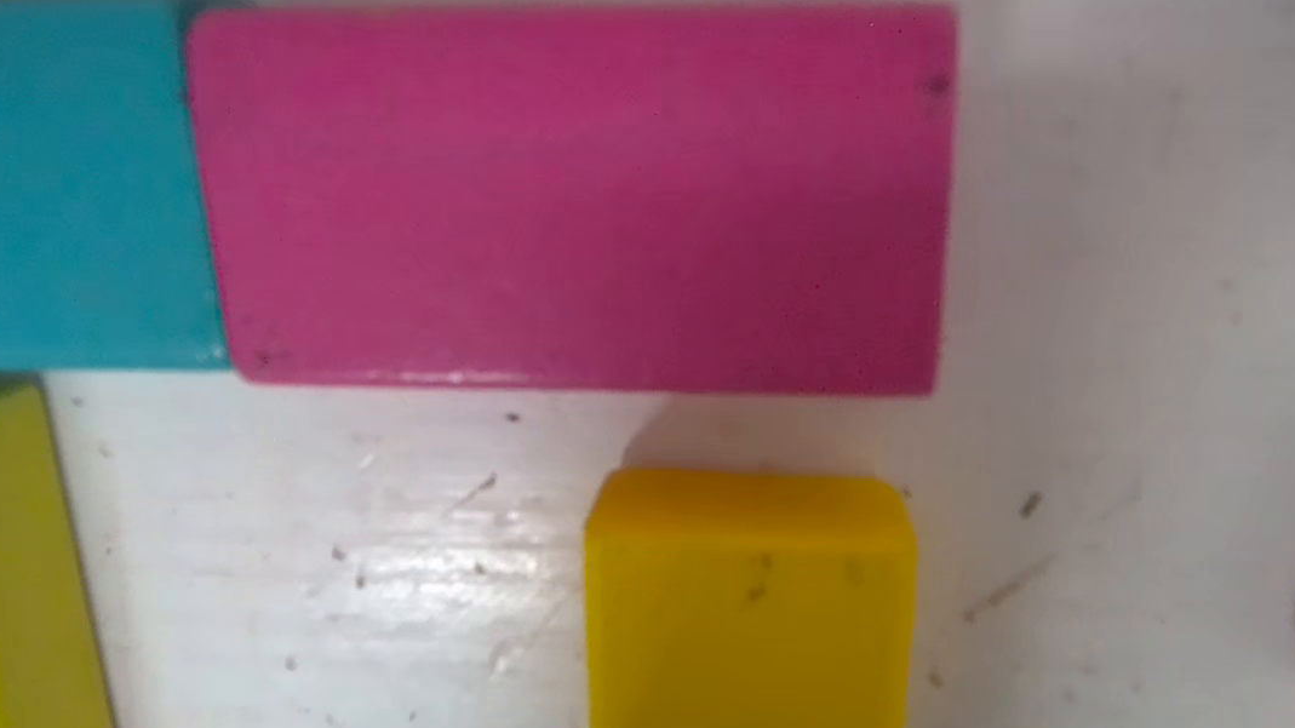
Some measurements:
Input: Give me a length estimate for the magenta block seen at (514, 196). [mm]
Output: About 60 millimeters
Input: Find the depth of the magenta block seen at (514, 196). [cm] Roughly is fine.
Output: About 7 centimeters
